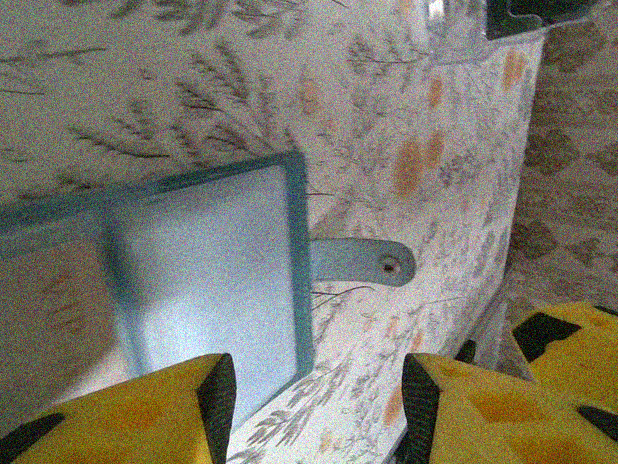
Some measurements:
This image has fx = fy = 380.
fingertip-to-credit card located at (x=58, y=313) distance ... 0.062 meters.
